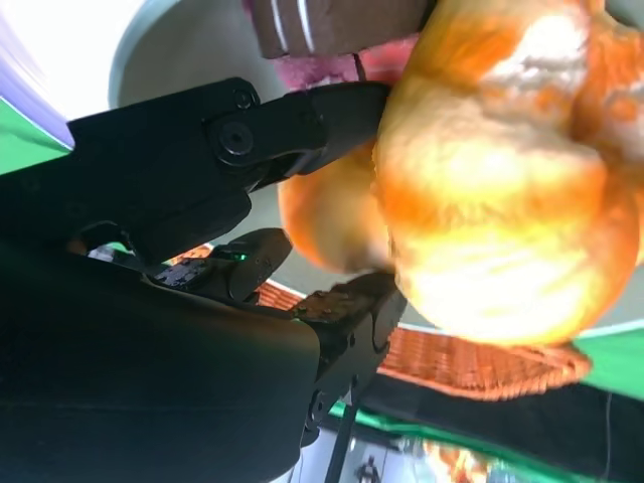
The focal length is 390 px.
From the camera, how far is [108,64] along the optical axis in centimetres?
23.4

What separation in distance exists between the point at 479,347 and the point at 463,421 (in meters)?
0.460

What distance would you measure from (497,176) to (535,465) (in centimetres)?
86.9

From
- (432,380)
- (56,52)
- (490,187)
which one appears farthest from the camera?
(432,380)

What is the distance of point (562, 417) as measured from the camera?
2.401 feet

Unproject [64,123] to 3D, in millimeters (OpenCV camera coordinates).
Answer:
(-195, -87, 288)

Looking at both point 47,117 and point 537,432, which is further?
point 537,432

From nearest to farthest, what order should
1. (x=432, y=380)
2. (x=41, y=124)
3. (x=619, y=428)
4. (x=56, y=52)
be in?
(x=56, y=52) < (x=41, y=124) < (x=432, y=380) < (x=619, y=428)

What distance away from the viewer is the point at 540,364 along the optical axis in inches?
11.24

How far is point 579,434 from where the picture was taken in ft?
2.362

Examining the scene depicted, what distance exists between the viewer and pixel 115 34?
21.1 centimetres

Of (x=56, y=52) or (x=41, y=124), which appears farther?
(x=41, y=124)

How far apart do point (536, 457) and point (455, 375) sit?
513mm

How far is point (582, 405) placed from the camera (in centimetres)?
73.7

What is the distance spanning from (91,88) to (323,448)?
182.4 centimetres

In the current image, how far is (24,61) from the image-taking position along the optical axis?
0.244 m

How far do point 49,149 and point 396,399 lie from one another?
699 millimetres

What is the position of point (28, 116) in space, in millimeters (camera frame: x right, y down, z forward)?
(-208, -87, 271)

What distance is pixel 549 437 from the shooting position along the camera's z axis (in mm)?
720

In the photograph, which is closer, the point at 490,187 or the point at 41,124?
the point at 490,187

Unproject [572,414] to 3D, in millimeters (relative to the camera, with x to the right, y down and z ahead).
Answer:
(465, 330, 732)

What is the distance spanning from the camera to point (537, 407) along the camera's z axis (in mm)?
740

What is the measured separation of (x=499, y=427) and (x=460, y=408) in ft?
0.252
